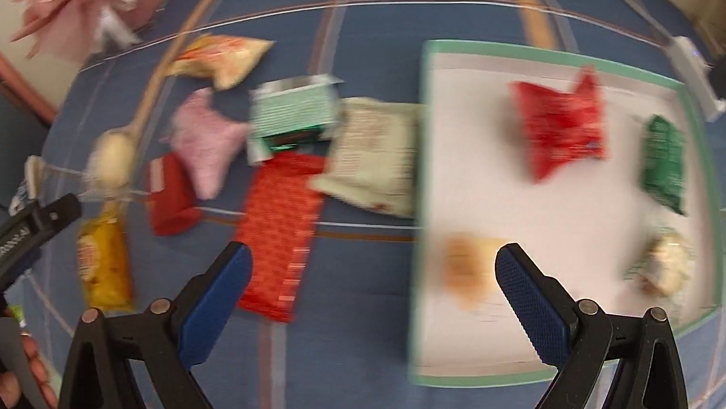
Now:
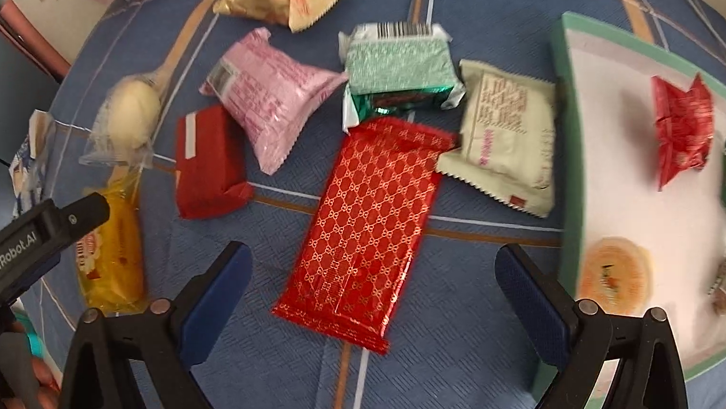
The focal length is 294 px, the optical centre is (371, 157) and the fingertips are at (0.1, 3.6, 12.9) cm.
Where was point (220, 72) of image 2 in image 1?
[173, 128]
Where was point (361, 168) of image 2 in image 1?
[267, 191]
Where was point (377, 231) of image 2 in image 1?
[278, 236]
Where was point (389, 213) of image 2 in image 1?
[285, 222]
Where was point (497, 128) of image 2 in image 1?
[360, 152]
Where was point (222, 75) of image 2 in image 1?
[175, 130]
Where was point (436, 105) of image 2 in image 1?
[319, 138]
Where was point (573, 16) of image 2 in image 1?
[441, 41]
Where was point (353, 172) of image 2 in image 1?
[262, 194]
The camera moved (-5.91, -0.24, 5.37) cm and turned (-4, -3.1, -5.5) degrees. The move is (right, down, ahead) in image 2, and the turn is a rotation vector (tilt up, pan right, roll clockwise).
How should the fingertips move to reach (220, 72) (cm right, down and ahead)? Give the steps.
In image 1: (173, 128)
Lens distortion: too large to triangulate
Depth by eye ≈ 15.9 cm
Right of the camera ≈ -9.3 cm
Down from the camera ≈ -5.3 cm
Offset = (right, down, depth) − fingertips = (-9.3, -5.3, 15.9) − (0.1, 3.6, 12.9) = (-9.4, -8.9, 3.0) cm
Between the fingers? no
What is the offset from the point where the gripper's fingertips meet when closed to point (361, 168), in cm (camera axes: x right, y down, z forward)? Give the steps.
In image 1: (267, 191)
Lens distortion: too large to triangulate
Depth by eye ≈ 15.0 cm
Right of the camera = (x − centre x) × depth ÷ focal length = (361 − 371) × 15.0 ÷ 294 = -0.5 cm
Down from the camera = (y − centre y) × depth ÷ focal length = (168 − 157) × 15.0 ÷ 294 = 0.6 cm
Offset = (right, down, depth) − fingertips = (-0.5, 0.6, 15.0) − (0.1, 3.6, 12.9) = (-0.6, -3.0, 2.1) cm
Between the fingers? no
